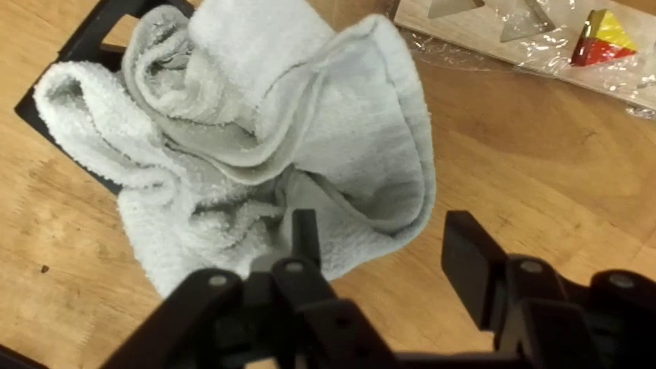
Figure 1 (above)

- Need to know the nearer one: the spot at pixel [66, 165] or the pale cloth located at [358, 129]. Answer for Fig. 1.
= pale cloth located at [358, 129]
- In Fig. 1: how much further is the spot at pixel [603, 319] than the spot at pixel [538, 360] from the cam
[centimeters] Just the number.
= 2.8
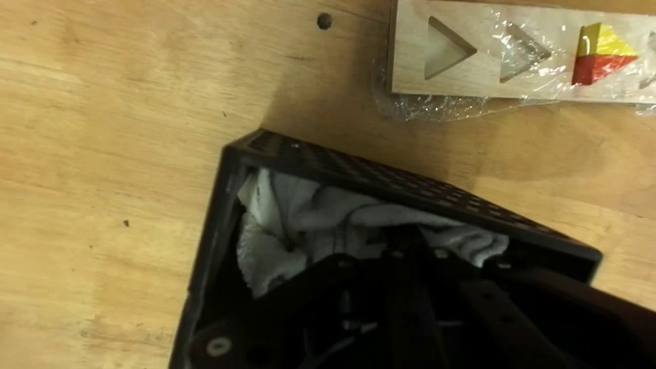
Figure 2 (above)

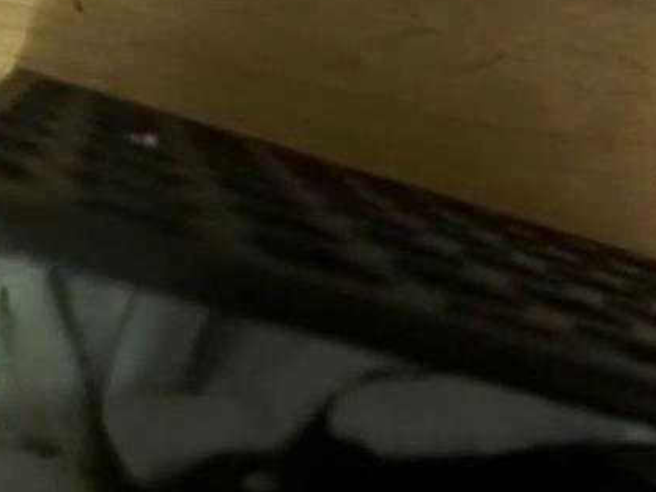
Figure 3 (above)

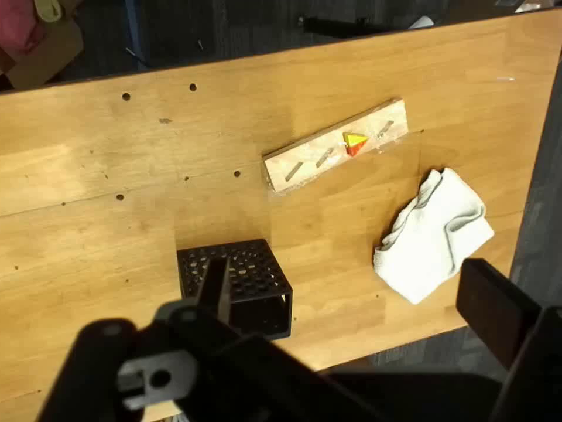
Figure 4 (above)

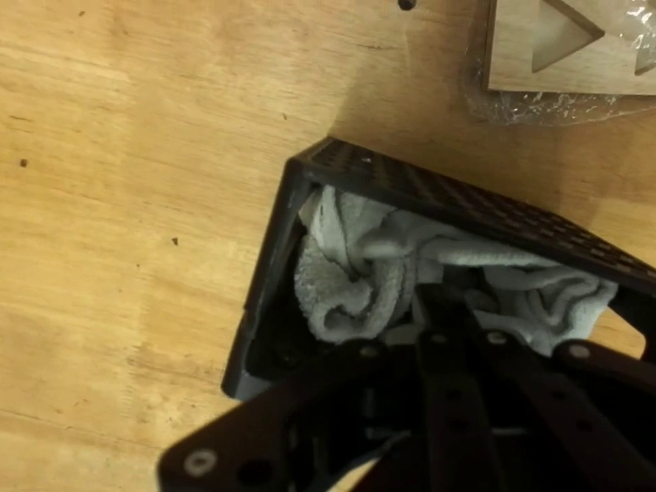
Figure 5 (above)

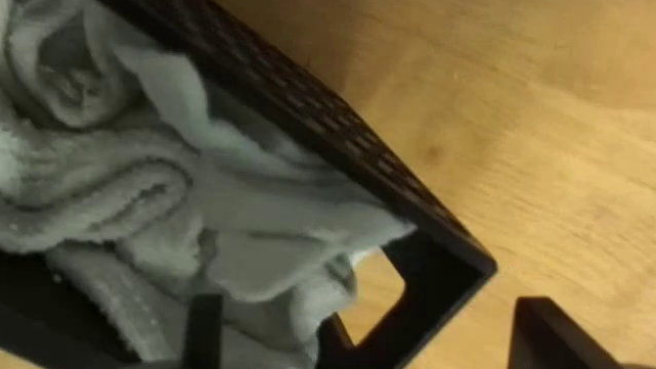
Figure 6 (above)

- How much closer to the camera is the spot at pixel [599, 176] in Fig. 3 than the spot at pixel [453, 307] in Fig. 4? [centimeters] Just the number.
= 64.6
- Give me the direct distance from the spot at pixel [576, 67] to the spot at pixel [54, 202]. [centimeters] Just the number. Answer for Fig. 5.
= 28.5
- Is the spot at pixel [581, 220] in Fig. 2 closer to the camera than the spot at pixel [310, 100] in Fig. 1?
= no
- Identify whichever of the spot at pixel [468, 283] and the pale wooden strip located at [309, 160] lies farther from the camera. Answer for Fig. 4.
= pale wooden strip located at [309, 160]
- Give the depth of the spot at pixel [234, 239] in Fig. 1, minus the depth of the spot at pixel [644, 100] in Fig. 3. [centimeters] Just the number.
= -3.5
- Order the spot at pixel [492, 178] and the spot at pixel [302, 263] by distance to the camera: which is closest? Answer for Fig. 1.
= spot at pixel [302, 263]
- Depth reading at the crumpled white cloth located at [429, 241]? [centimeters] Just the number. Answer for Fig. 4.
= 74.6
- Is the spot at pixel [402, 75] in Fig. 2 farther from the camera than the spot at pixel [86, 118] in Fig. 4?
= no
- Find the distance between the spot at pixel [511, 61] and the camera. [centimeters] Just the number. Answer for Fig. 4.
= 65.0
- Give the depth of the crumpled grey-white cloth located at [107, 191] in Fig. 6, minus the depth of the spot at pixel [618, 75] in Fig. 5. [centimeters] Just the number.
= -6.1
